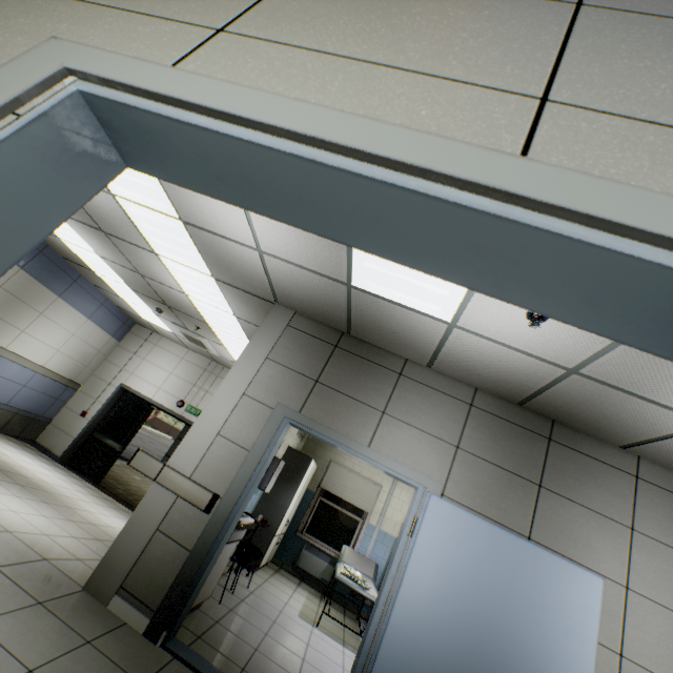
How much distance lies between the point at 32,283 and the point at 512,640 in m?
9.66

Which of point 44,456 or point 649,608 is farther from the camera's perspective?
point 44,456

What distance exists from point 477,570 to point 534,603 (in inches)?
17.7

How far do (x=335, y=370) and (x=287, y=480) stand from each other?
368 centimetres

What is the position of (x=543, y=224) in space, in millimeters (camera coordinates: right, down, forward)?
(332, -180, 541)

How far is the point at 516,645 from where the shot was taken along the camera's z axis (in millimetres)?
2580

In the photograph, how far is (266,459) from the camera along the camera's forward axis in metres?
3.43

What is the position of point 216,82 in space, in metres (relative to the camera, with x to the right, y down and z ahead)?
(-0.26, -0.55, 0.72)

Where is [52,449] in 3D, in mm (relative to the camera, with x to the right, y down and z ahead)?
(-7132, 2834, 8438)

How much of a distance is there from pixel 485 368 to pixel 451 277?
9.46 ft

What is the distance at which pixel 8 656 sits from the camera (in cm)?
198

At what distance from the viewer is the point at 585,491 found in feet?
10.6

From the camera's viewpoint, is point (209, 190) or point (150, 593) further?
point (150, 593)

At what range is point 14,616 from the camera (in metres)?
2.28

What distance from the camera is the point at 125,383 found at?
9211 millimetres

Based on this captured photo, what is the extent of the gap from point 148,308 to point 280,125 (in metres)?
8.24

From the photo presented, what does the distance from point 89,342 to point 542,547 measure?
34.0ft

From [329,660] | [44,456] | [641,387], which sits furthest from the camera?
[44,456]

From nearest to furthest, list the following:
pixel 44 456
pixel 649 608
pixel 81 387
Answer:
pixel 649 608, pixel 44 456, pixel 81 387

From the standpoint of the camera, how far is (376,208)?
2.16 ft

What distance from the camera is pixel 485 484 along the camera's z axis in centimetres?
327

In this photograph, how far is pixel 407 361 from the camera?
389 cm

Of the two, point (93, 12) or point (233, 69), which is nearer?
point (233, 69)
